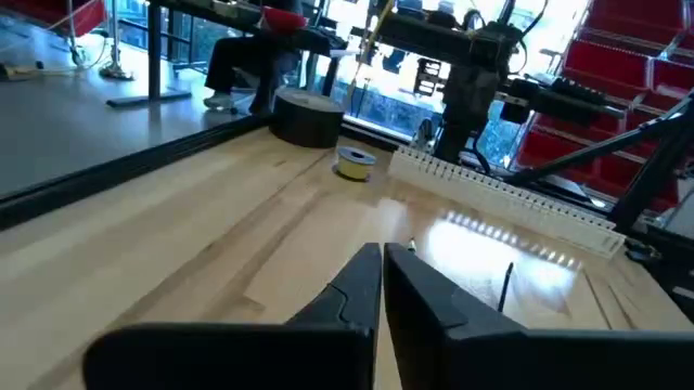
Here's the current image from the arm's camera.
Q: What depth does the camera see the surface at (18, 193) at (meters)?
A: around 0.317 meters
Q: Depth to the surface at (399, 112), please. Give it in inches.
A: around 117.2 inches
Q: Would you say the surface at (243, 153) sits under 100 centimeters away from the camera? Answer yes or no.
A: yes
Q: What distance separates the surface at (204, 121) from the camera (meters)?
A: around 2.999 meters
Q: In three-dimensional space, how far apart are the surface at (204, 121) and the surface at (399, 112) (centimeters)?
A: around 167.0 centimeters
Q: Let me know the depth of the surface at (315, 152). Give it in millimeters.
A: around 697 millimeters
